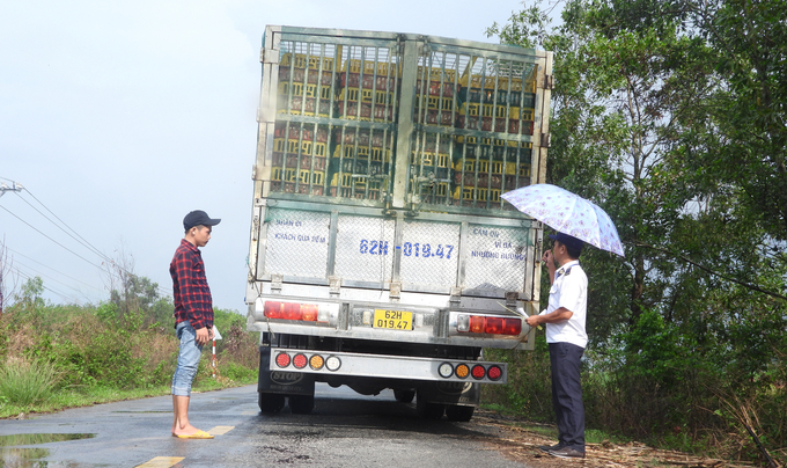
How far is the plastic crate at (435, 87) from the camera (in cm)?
770.3
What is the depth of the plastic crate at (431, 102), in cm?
769.5
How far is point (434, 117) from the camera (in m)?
7.668
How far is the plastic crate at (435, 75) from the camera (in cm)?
771.1
